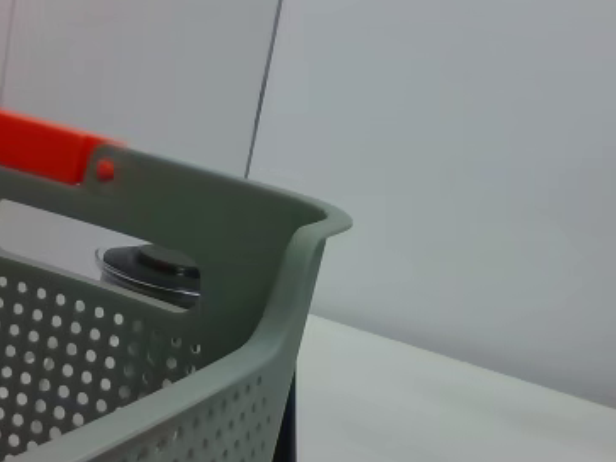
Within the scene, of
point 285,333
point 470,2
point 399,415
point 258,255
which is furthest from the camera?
point 470,2

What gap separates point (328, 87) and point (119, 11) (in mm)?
202

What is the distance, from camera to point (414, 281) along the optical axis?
0.939 m

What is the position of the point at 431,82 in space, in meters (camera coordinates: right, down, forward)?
(0.109, -0.130, 0.909)

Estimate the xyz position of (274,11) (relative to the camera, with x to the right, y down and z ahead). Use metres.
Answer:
(-0.030, -0.194, 0.919)

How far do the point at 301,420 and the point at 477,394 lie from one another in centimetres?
19.3

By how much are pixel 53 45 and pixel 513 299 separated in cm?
48.3

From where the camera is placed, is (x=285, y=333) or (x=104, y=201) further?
(x=104, y=201)

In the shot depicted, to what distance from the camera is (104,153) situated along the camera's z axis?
446mm

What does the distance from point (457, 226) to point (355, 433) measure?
28.8cm

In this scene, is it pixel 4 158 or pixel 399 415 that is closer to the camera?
pixel 4 158

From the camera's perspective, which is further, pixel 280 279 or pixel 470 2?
pixel 470 2

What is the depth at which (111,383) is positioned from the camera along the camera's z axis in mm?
452

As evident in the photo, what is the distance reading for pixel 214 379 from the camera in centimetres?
29.2

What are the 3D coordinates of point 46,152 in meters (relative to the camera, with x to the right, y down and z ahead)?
(-0.114, -0.034, 0.454)

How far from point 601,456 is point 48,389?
0.441 metres

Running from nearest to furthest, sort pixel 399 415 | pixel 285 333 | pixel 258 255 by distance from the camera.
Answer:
pixel 285 333, pixel 258 255, pixel 399 415

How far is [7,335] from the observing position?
46.7 cm

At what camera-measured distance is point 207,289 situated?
16.88 inches

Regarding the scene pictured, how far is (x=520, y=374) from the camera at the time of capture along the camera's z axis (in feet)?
3.013

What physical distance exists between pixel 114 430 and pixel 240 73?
2.346 ft

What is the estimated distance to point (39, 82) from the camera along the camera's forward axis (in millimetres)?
985

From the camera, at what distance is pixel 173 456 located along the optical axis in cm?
28.6
